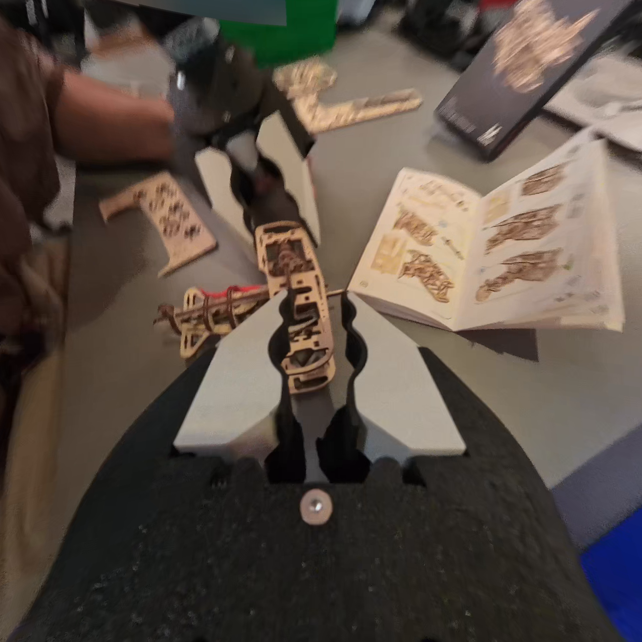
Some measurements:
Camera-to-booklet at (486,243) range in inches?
9.2 in
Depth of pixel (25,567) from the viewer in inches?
7.2 in
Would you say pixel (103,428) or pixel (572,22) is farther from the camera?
pixel (572,22)
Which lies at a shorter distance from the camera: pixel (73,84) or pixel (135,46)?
pixel (73,84)
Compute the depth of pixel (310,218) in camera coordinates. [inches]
8.5 in
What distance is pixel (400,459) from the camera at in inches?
2.5 in
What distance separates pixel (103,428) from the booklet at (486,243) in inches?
13.3 in
